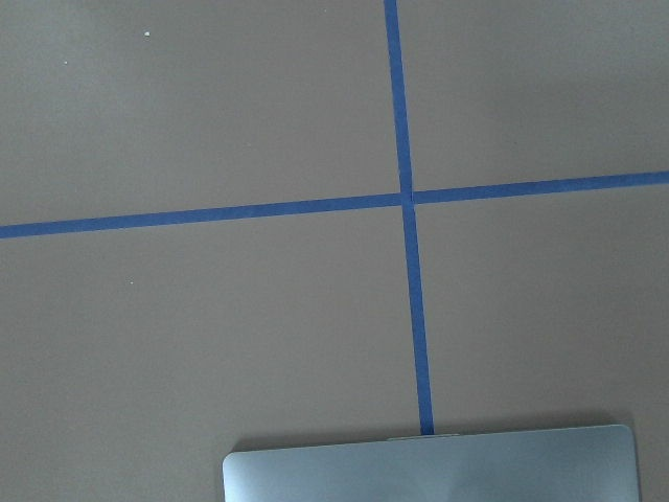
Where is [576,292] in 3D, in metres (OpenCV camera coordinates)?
(0.183, 0.029, 0.368)

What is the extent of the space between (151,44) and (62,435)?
317mm

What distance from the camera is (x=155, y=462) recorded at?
0.38 m

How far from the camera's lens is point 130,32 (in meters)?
0.39

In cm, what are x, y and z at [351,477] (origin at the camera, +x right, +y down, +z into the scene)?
(1.2, 16.6, 36.1)

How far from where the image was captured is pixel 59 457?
38.0 centimetres

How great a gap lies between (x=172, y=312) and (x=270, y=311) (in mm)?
76

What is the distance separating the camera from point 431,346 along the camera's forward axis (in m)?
0.37

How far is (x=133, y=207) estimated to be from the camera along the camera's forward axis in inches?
15.11

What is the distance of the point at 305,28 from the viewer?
0.38 metres

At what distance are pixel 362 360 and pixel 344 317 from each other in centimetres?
3.5

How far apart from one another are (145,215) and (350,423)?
227 mm

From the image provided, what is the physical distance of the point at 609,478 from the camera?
13.84 inches

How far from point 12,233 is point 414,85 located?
339mm

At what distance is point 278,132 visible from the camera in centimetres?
38.1

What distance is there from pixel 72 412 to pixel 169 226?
165mm

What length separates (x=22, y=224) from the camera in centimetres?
38.7

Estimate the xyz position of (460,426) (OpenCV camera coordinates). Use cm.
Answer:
(9.5, 13.0, 36.8)
